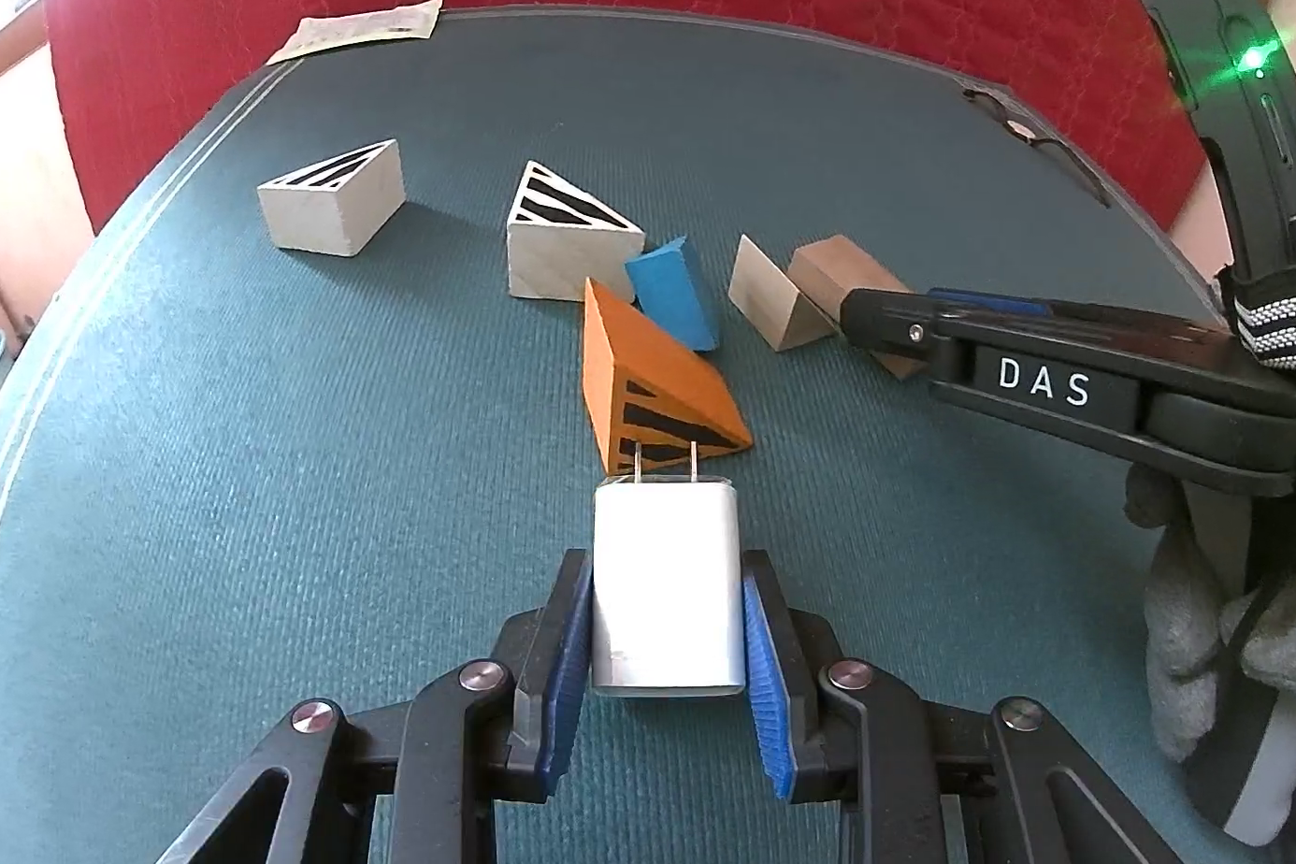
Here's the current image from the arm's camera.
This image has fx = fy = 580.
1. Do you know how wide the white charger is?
2.9 centimeters.
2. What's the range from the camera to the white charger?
11.1 centimeters.
